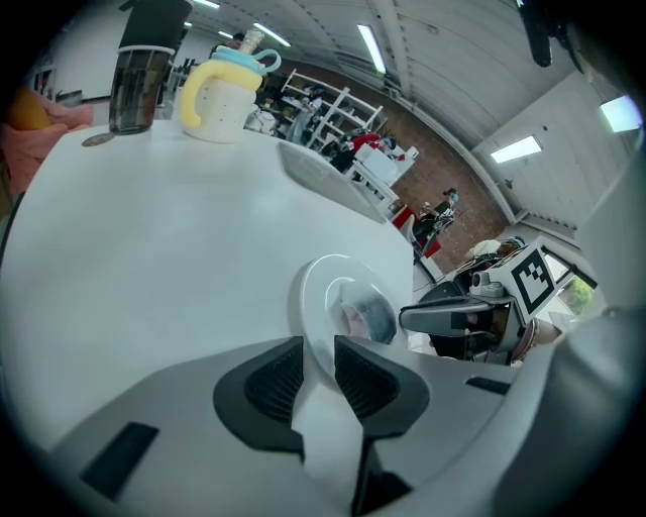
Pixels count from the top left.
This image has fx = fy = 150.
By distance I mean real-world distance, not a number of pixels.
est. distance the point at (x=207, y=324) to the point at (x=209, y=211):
108 mm
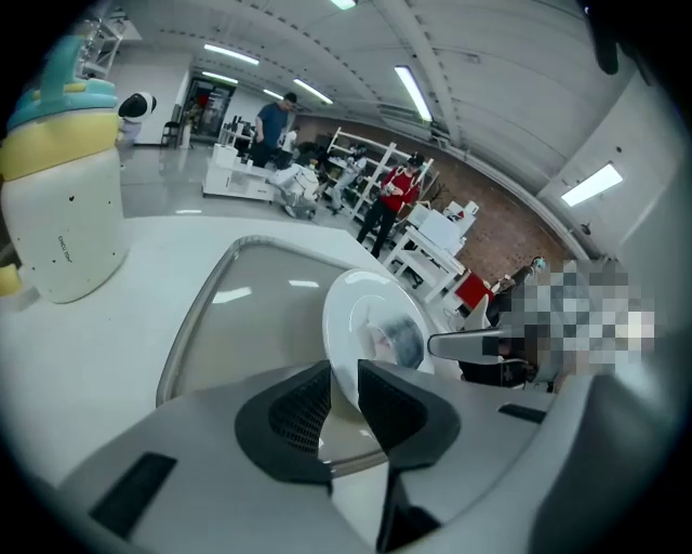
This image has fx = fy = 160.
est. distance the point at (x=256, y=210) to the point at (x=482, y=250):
4014 mm
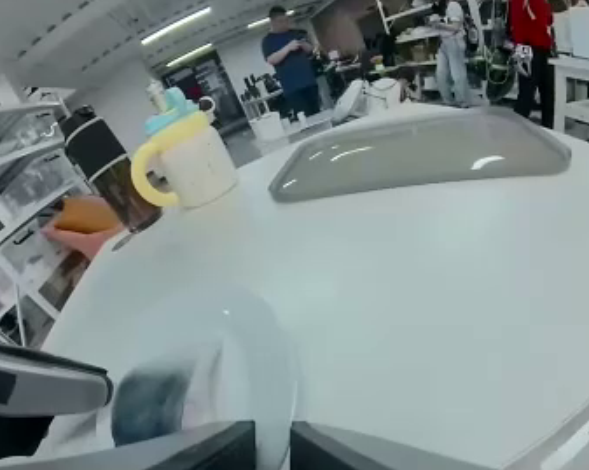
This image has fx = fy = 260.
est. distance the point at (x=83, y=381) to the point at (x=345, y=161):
372 mm
